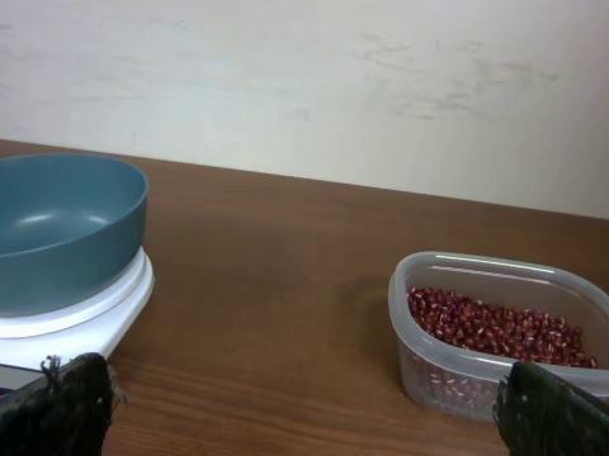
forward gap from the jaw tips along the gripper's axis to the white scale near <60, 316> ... 16.2 centimetres
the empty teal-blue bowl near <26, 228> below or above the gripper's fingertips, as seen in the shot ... above
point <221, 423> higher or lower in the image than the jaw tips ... lower
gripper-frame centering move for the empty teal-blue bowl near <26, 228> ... 25.5 centimetres left / 8.1 centimetres down
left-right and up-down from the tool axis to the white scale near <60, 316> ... 17.7 centimetres left / 10.5 centimetres down
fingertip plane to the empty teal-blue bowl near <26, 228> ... 25.6 centimetres
